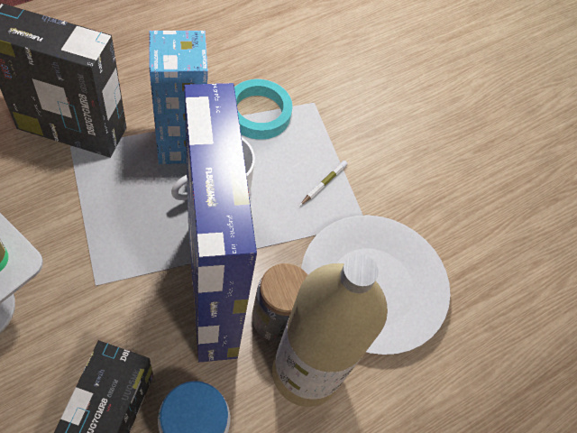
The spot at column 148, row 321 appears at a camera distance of 800 millimeters.
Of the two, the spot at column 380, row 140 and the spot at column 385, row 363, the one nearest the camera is the spot at column 385, row 363.
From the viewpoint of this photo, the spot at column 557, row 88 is 1108 millimeters away.
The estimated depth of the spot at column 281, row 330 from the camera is 766 millimeters.
